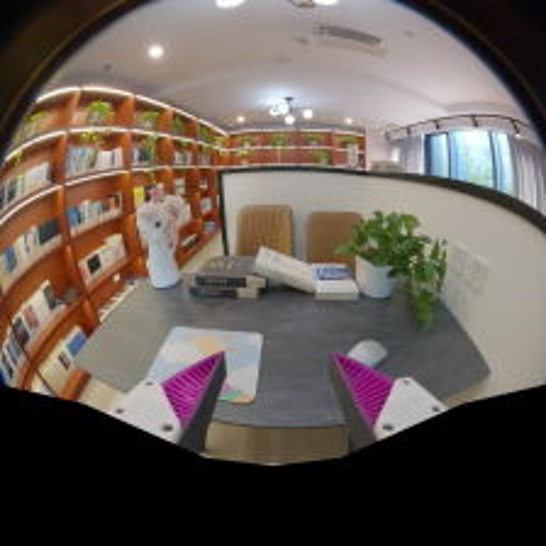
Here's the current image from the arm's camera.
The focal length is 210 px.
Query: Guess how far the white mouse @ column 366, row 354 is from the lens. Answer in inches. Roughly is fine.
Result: 16 inches.
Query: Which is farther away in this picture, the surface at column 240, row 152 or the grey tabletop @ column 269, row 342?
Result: The surface at column 240, row 152.
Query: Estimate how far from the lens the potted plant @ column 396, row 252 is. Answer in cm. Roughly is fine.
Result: 49 centimetres.
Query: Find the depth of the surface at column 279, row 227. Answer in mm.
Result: 1516 millimetres.
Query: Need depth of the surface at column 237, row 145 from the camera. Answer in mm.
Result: 4231 millimetres.
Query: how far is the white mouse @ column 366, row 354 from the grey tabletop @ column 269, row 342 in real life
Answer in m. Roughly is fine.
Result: 0.23 metres.
